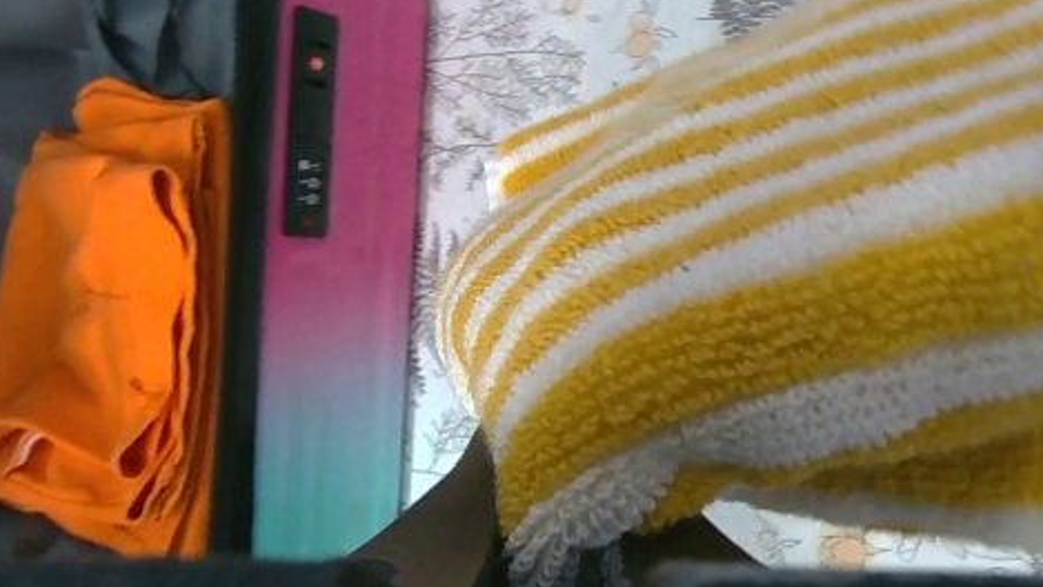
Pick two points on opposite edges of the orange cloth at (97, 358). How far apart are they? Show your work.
Actual span ≈ 29.2 cm
Edge pixels: (85, 538), (117, 81)
Span in the image = √((117 - 85)² + (538 - 81)²) = 458 px
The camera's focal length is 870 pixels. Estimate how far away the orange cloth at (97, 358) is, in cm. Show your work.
Depth = focal length × actual span / span in the image = 870 × 29.2 / 458 = 55.5 cm
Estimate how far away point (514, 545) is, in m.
0.08
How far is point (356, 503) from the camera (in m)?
0.42
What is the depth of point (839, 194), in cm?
8.8
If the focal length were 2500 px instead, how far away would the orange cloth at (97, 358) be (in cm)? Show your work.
Depth = focal length × actual span / span in the image = 2500 × 29.2 / 458 = 159.4 cm
